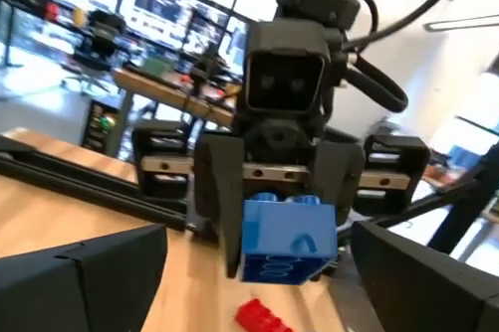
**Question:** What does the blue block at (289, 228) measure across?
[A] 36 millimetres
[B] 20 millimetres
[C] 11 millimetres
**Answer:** [A]

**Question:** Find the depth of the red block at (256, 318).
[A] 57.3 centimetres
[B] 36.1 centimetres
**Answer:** [B]

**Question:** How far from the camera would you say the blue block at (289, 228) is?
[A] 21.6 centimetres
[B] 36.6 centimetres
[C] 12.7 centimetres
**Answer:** [C]

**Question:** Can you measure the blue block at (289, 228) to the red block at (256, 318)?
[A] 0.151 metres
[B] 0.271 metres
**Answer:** [B]

